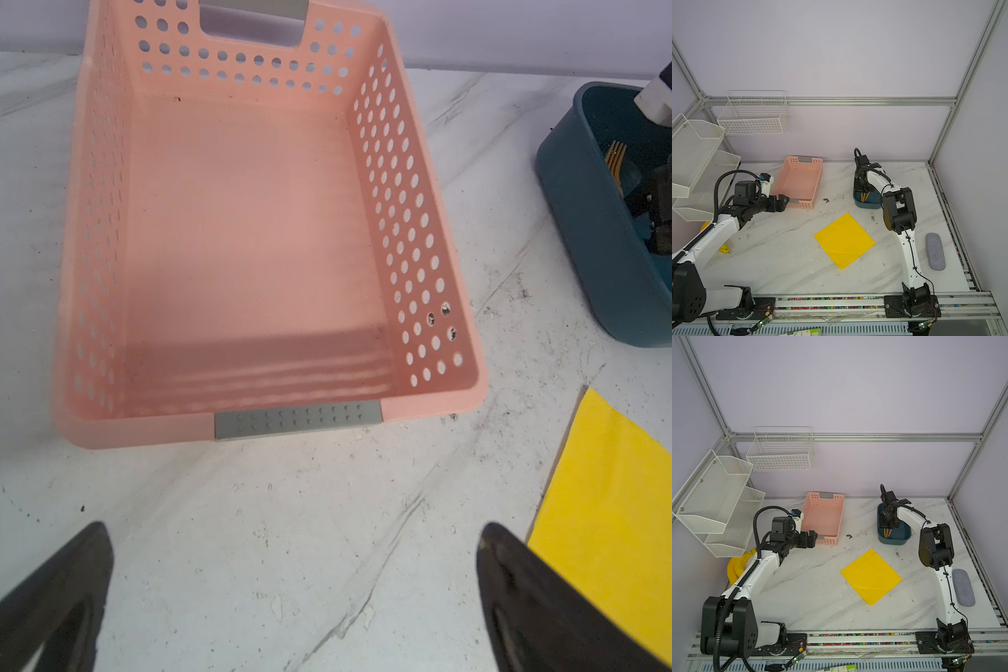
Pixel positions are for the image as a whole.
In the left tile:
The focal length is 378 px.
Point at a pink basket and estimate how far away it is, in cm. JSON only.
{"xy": [254, 233], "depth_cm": 29.7}
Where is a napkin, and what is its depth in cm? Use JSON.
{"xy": [662, 558], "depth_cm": 27.7}
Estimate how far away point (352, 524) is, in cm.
24.1
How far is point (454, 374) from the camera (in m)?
0.22
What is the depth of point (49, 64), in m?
0.31
